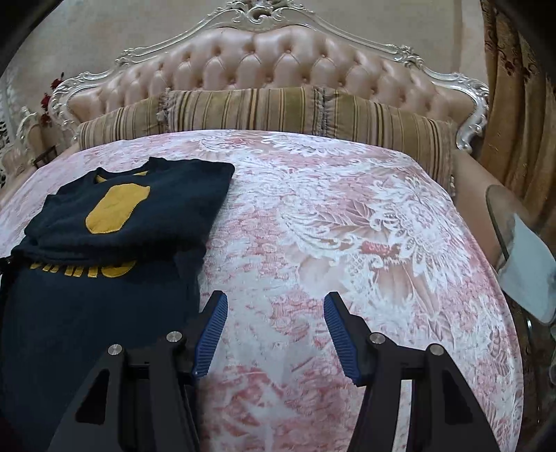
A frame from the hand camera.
The spot at column 211, row 172 sits 23 cm from the camera.
The spot at column 160, row 148 sits 35 cm from the camera.
The spot at column 309, row 68 sits 59 cm from the camera.
The spot at column 165, row 349 sits 6 cm from the camera.
The spot at column 299, row 206 sits 23 cm from the camera.
The spot at column 438, row 115 sits 60 cm from the camera.
The spot at column 210, row 175 appears at a camera distance of 23 cm.
